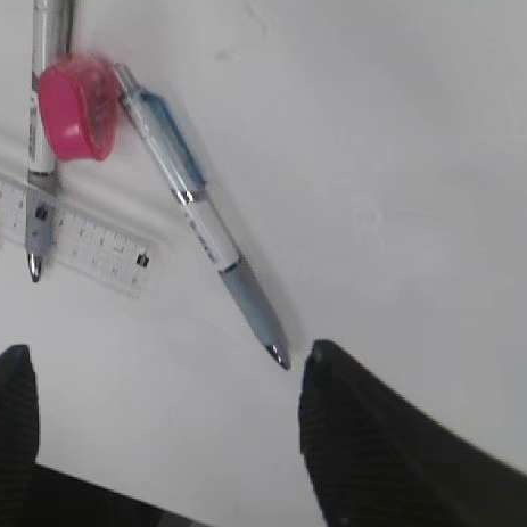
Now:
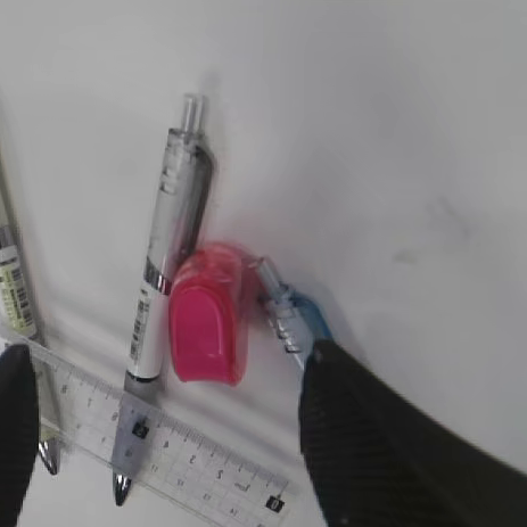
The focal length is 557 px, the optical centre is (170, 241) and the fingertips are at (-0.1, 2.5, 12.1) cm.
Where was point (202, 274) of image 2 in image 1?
[62, 66]
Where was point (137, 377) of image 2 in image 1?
[35, 172]
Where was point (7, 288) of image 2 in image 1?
out of view
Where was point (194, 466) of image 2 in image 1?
[83, 237]
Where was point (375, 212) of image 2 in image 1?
[199, 17]
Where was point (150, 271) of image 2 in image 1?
[34, 80]
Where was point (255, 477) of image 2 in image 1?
[127, 241]
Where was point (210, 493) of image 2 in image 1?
[96, 258]
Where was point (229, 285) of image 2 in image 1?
[84, 75]
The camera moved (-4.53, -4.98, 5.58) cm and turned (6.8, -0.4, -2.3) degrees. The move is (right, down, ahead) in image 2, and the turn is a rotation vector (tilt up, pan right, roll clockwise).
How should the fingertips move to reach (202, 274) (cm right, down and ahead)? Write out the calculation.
Same point in image 1: (62, 66)
Lens distortion: small
Without the rotation = (62, 66) rotated by (-6.8, 0.4, 2.3) degrees = (75, 133)
Disparity in y = 133 - 274 = -141 px
Pixels from centre = 133 - 241 = -108 px
Depth = (focal length * move down - pixels from centre * move ahead) / disparity = (557 * (-4.98) - (-108) * 5.58) / (-141) = (-2773.86 - (-602.64)) / (-141) = -2171.22 / (-141) = 15.4 cm
Right of the camera = (x - centre x) * depth / focal length = (202 - 170) * 15.4 / 557 = 0.9 cm
Down from the camera = (y - centre y) * depth / focal length = (274 - 241) * 15.4 / 557 = 0.9 cm
From the fingertips = (right, down, depth) - fingertips = (0.9, 0.9, 15.4) - (-0.1, 2.5, 12.1) = (1.0, -1.6, 3.3) cm
Would the fingertips close on that exact spot? no
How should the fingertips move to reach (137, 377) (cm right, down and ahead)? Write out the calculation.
Same point in image 1: (35, 172)
Lens distortion: small
Without the rotation = (35, 172) rotated by (-6.8, 0.4, 2.3) degrees = (42, 233)
Disparity in y = 233 - 377 = -144 px
Pixels from centre = 233 - 241 = -8 px
Depth = (focal length * move down - pixels from centre * move ahead) / disparity = (557 * (-4.98) - (-8) * 5.58) / (-144) = (-2773.86 - (-44.64)) / (-144) = -2729.22 / (-144) = 19.0 cm
Right of the camera = (x - centre x) * depth / focal length = (137 - 170) * 19.0 / 557 = -1.1 cm
Down from the camera = (y - centre y) * depth / focal length = (377 - 241) * 19.0 / 557 = 4.6 cm
From the fingertips = (right, down, depth) - fingertips = (-1.1, 4.6, 19.0) - (-0.1, 2.5, 12.1) = (-1.0, 2.1, 6.9) cm
Would the fingertips close on that exact spot? no
